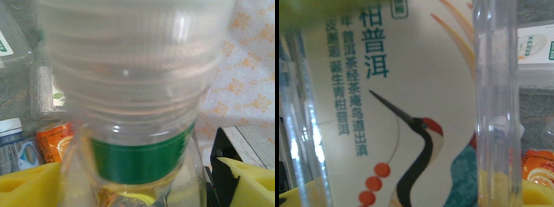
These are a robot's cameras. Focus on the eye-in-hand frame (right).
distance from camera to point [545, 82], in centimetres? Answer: 21.9 centimetres
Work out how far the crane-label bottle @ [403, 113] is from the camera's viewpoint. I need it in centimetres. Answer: 5.2 centimetres
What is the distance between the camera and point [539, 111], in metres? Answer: 0.235 metres
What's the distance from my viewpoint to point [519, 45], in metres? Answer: 0.238 metres
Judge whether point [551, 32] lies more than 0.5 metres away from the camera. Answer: No
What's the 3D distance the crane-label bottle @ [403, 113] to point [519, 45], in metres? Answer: 0.244 metres
